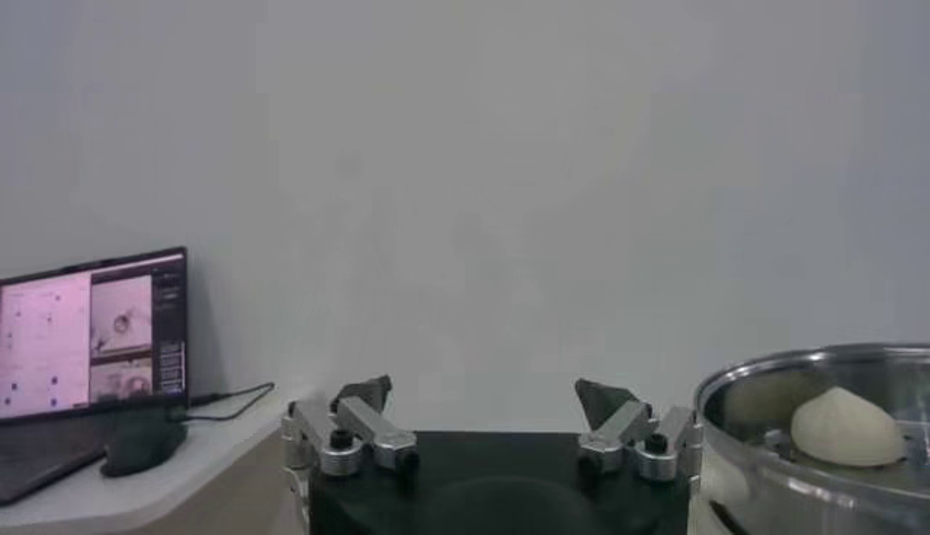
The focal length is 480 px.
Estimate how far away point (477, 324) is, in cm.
71.3
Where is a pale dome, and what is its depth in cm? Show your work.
Position in the image: (844, 428)
Edge pixels: (834, 463), (865, 399)
Apparent size = sqrt((865 - 834)^2 + (463 - 399)^2) = 71 px
Actual size ≈ 6.2 cm
Distance = focal length * actual size / apparent size = 480 * 6.2 / 71 = 41.9 cm
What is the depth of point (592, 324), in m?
0.685
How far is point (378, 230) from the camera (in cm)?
73.5
